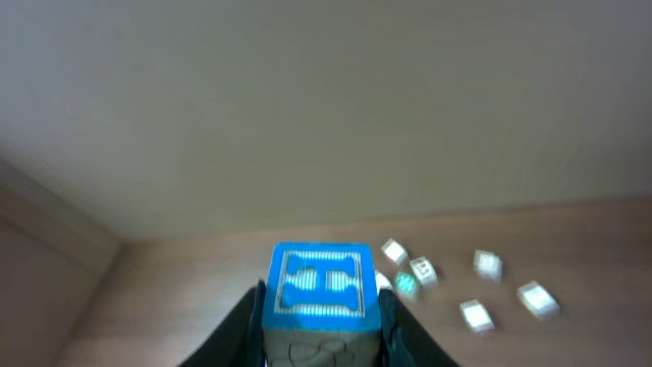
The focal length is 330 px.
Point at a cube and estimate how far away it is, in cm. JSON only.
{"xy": [320, 307], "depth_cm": 8.3}
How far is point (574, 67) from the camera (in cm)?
42.0
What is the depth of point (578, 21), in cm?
37.6
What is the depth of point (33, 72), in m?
0.54
